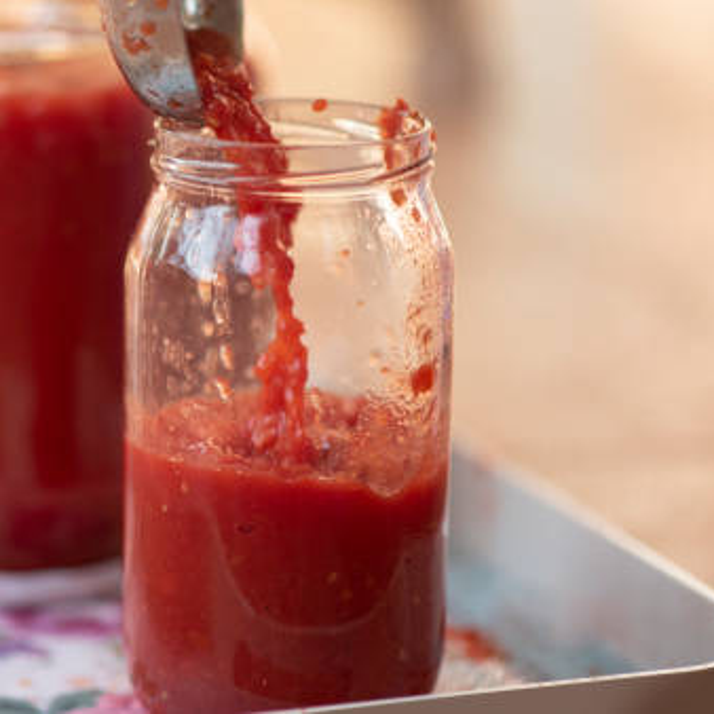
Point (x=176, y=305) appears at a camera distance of 73 centimetres.
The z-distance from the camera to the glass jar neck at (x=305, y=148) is 71 centimetres.
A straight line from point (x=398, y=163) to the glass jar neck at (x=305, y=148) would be 3 centimetres long.
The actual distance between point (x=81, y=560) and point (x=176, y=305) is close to 15 centimetres.
